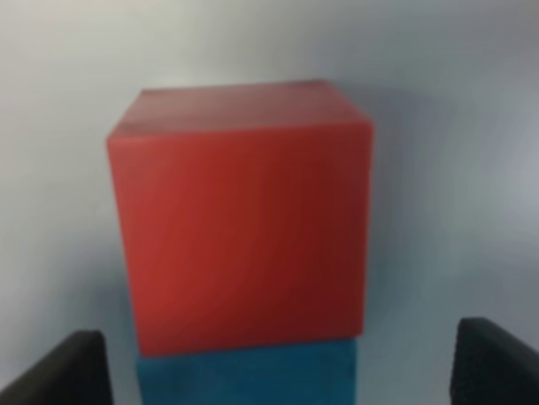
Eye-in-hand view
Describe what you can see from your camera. A red cube sits directly above a blue block in the picture, against a plain, pale grey surface. Two dark, blurry gripper fingers show at the bottom left and bottom right corners.
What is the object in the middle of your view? It is a red cube.
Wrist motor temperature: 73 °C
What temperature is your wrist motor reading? 73 °C
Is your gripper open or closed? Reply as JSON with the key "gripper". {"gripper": "open"}
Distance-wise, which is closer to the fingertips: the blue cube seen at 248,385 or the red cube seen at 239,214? the blue cube
